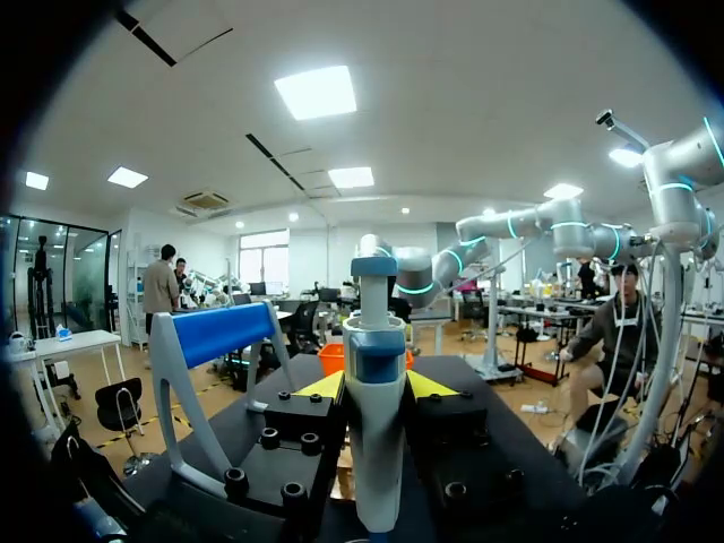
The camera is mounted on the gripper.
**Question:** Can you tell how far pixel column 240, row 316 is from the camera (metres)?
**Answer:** 0.367 metres

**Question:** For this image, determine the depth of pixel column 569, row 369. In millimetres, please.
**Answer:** 2062 millimetres

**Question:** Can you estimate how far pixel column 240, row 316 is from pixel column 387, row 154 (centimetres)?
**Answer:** 287.8 centimetres

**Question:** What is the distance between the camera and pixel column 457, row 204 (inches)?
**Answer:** 170.0 inches

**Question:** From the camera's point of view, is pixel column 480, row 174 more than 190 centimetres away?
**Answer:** yes

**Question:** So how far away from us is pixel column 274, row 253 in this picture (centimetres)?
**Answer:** 566.6 centimetres

